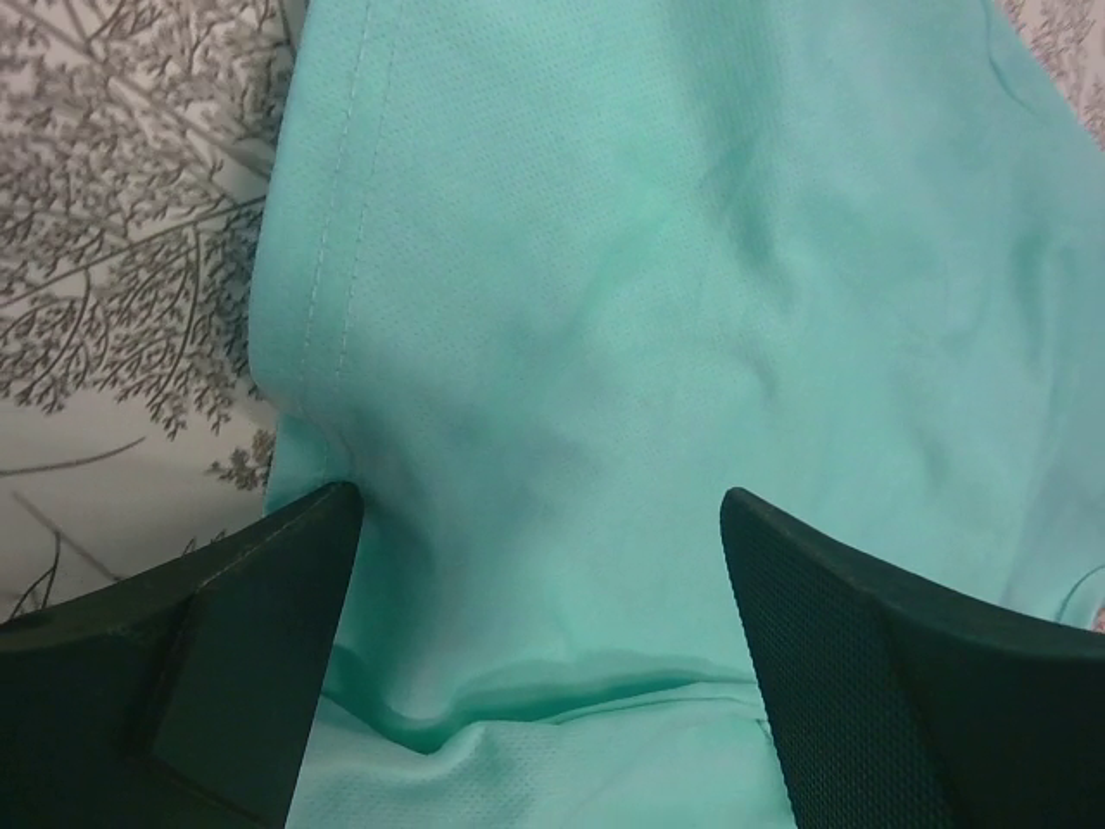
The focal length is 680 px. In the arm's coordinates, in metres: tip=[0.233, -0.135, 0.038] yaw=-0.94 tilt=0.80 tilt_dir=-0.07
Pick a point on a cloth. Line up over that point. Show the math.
Cloth: at (608, 263)
Going straight down, the gripper lands at: (484, 471)
Offset right in the image ~ 0.036 m
Offset up in the image ~ 0.049 m
Image right, in the arm's axes = (cos(yaw), sin(yaw)) = (cos(-0.94), sin(-0.94)) = (0.590, -0.808)
Image up, in the arm's axes = (-sin(yaw), cos(yaw)) = (0.808, 0.590)
Move = offset right * image right + offset up * image up = 0.036 * (0.590, -0.808) + 0.049 * (0.808, 0.590) = (0.061, 0.000) m
Goal = tip + move = (0.233, -0.135) + (0.061, 0.000) = (0.294, -0.135) m
Length of the move = sqrt(0.061**2 + 0.000**2) = 0.061 m
Lined up before the move (within 0.02 m)? 0.061 >= 0.02, so no
